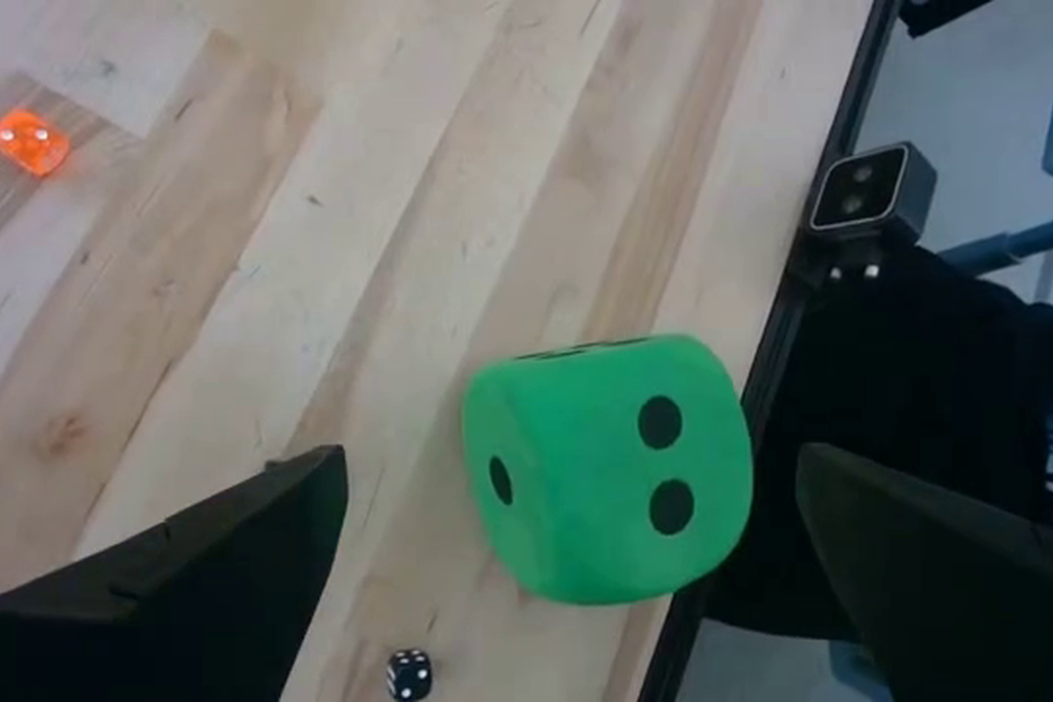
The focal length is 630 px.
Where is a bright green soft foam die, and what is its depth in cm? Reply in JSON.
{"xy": [603, 422], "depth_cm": 19.2}
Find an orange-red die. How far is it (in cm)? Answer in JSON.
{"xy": [28, 139], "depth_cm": 19.3}
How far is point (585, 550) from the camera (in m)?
0.195
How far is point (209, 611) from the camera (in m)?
0.067
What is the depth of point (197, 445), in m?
0.216
